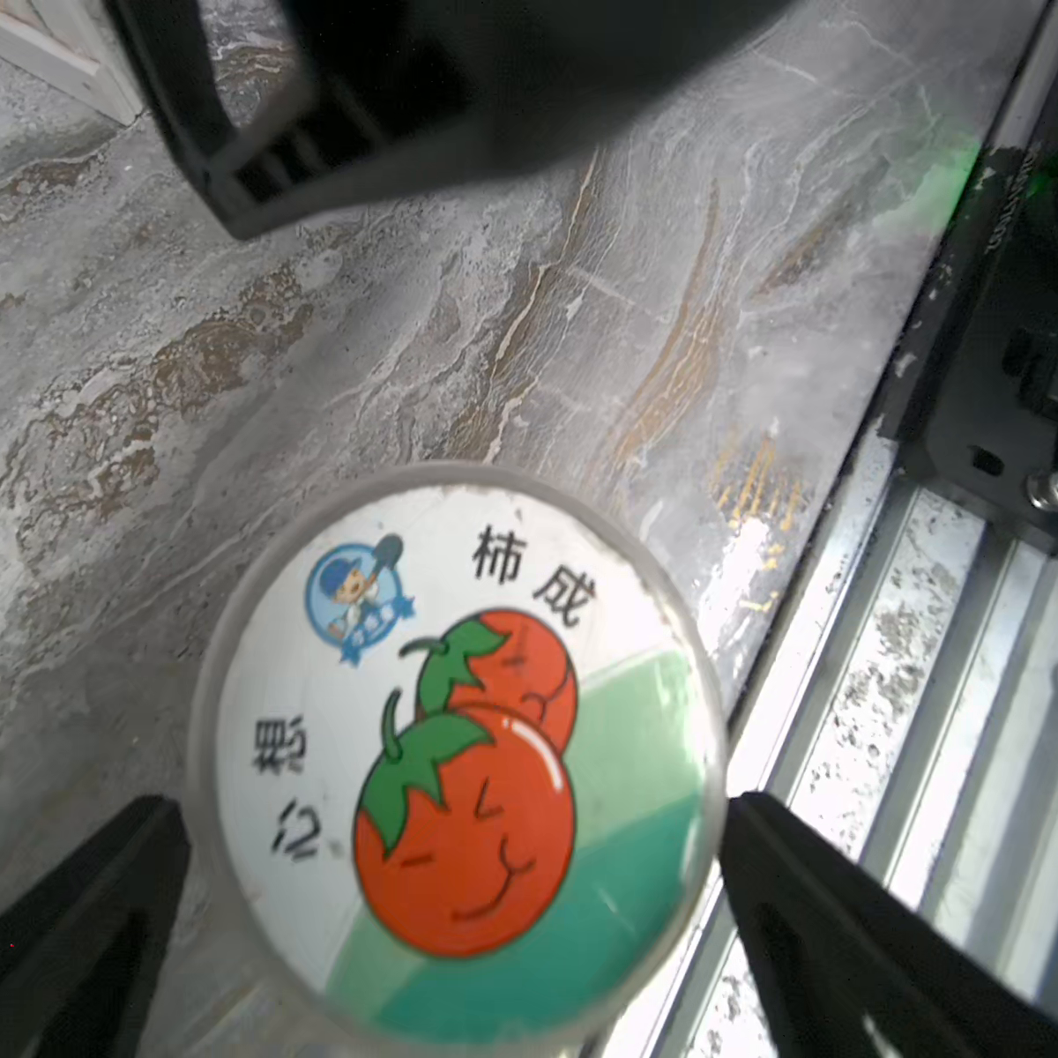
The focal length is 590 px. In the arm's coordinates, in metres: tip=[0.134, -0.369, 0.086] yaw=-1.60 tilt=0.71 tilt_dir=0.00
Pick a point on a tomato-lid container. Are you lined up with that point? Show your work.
Tomato-lid container: at (457, 791)
Where the gripper would land if it went straight down: (453, 831)
Offset right in the image ~ 0.001 m
Offset up in the image ~ 0.007 m
Image right, in the arm's axes = (cos(yaw), sin(yaw)) = (cos(-1.60), sin(-1.60)) = (-0.029, -1.000)
Image up, in the arm's axes = (-sin(yaw), cos(yaw)) = (1.000, -0.029)
Move = offset right * image right + offset up * image up = 0.001 * (-0.029, -1.000) + 0.007 * (1.000, -0.029) = (0.007, -0.001) m
Target = tip + move = (0.134, -0.369) + (0.007, -0.001) = (0.141, -0.370) m
Length of the move = sqrt(0.007**2 + (-0.001)**2) = 0.007 m
Lined up (within 0.02 m)? 0.007 < 0.02, so yes
